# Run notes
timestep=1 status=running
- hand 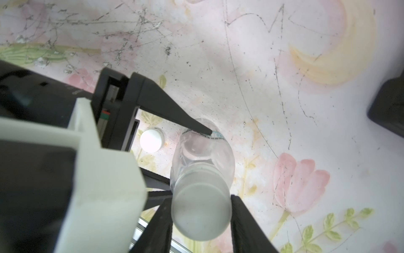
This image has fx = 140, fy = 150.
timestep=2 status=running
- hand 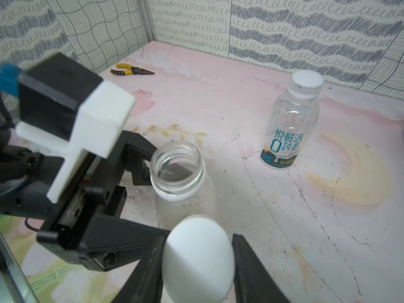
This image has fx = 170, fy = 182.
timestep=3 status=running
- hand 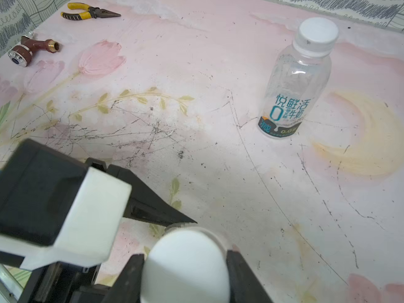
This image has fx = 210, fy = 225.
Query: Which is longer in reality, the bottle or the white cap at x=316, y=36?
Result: The bottle
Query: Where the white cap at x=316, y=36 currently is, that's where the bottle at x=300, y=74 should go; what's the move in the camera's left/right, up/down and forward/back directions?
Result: Right 0.1 cm, up 2.8 cm, back 2.8 cm
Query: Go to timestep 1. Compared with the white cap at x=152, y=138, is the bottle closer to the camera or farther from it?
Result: Closer
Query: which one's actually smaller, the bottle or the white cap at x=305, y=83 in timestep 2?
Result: The white cap
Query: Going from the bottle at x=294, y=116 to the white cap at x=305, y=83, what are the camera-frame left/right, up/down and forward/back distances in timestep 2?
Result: Right 0.1 cm, up 3.5 cm, back 2.5 cm
